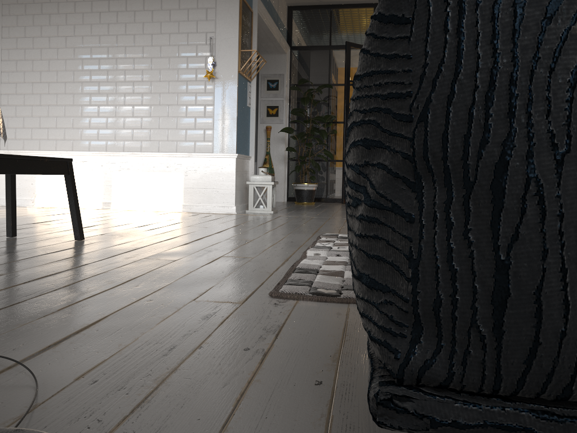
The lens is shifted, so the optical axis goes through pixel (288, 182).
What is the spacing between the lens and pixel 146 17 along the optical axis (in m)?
5.06

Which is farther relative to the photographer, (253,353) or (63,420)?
(253,353)

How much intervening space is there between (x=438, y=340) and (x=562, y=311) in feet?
0.31

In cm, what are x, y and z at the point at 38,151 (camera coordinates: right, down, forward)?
(-265, -33, 527)

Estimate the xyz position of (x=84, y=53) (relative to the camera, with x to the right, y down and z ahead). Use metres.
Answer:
(-2.11, -1.33, 5.17)

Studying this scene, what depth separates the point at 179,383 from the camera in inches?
35.9

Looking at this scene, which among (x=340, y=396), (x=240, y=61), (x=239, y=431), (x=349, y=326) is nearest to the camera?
(x=239, y=431)

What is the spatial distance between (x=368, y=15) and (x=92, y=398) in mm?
7370

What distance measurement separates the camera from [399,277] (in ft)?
1.44

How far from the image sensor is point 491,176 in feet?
1.24

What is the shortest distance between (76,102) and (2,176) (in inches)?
46.1

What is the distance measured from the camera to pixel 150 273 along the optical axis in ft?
6.31

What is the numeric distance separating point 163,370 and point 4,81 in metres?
5.38

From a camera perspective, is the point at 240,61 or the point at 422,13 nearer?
the point at 422,13

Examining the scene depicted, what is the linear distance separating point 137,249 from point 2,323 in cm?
127

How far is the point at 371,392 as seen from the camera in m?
0.42

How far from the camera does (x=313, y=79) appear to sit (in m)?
7.61

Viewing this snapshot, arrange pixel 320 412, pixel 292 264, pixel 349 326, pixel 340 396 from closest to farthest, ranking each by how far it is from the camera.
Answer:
1. pixel 320 412
2. pixel 340 396
3. pixel 349 326
4. pixel 292 264

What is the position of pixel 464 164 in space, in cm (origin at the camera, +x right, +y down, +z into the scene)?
(14, -1, 39)

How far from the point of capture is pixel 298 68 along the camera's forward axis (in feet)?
25.1

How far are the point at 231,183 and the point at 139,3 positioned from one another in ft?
6.79

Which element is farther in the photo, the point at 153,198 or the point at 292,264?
the point at 153,198

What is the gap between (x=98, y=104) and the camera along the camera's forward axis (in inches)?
203
